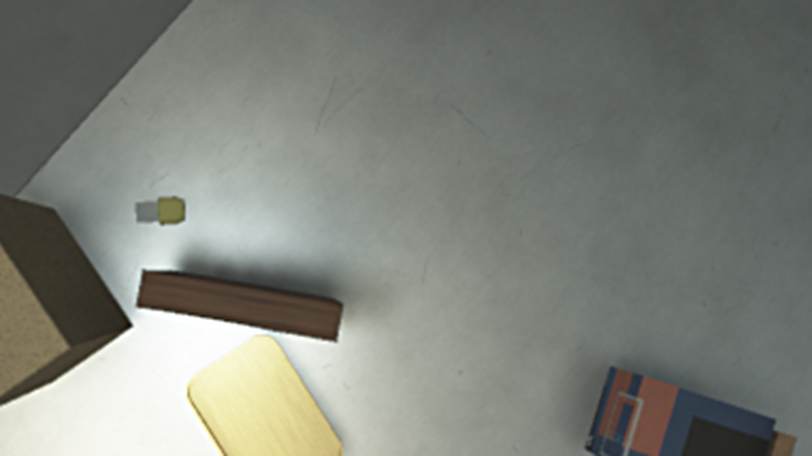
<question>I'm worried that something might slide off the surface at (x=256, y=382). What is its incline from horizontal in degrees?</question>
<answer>0 degrees</answer>
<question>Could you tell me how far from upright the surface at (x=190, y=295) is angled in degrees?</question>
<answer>90 degrees</answer>
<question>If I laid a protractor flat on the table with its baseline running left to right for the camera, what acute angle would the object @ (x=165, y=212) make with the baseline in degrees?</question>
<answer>4 degrees</answer>
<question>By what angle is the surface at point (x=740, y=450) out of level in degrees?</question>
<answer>0 degrees</answer>
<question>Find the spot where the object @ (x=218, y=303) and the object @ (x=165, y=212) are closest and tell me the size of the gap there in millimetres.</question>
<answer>32 mm</answer>
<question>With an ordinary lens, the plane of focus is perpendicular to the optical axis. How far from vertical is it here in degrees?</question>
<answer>84 degrees</answer>
